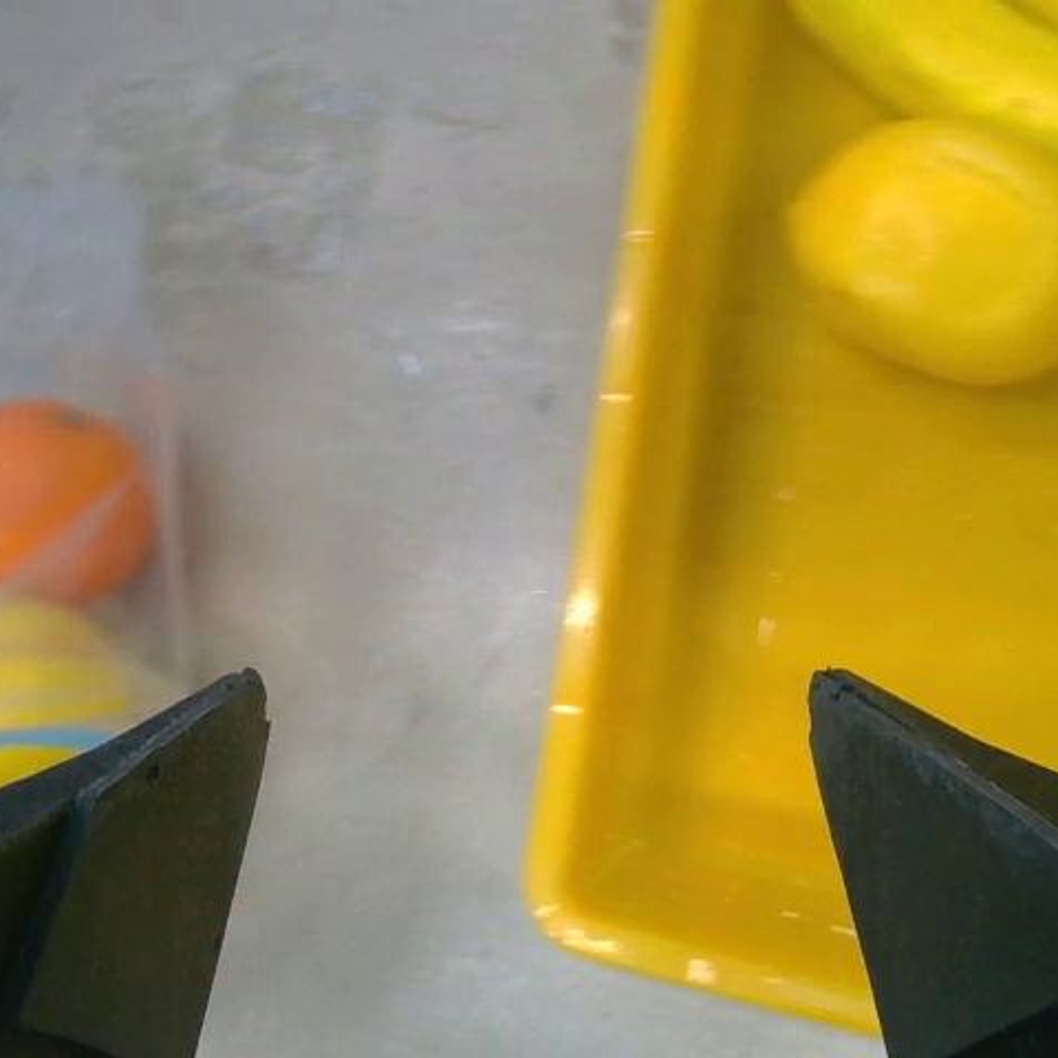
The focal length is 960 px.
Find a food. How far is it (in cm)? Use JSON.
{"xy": [955, 241], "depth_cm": 23.1}
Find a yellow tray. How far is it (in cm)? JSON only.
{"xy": [1015, 549], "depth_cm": 27.4}
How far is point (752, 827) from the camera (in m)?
0.291
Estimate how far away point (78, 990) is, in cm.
8.9
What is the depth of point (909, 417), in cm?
28.6
